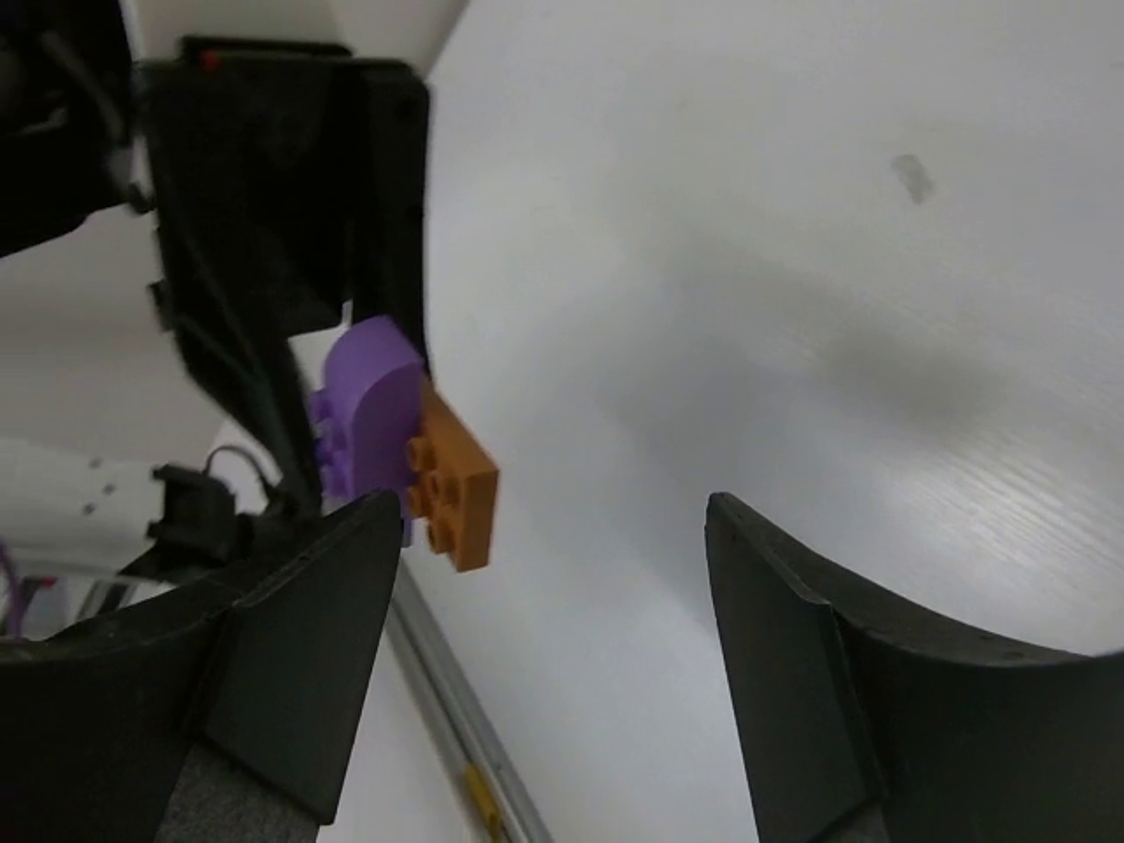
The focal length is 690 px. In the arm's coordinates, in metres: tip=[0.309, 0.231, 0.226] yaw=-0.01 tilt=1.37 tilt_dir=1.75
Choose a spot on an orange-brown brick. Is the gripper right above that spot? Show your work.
Orange-brown brick: at (459, 475)
Spot straight below the gripper: (891, 612)
Offset right in the picture ≈ -0.028 m
Offset up in the picture ≈ 0.013 m
Picture right, in the arm's axes = (cos(yaw), sin(yaw)) = (cos(-0.01), sin(-0.01)) = (1.000, -0.010)
Picture up, in the arm's axes = (-sin(yaw), cos(yaw)) = (0.010, 1.000)
Move = offset right × picture right + offset up × picture up = -0.028 × (1.000, -0.010) + 0.013 × (0.010, 1.000) = (-0.028, 0.013) m
Goal = tip + move = (0.309, 0.231) + (-0.028, 0.013) = (0.281, 0.244) m
Length of the move = √((-0.028)² + 0.013²) = 0.031 m
Lined up (within 0.02 m)? 0.031 ≥ 0.02, so no
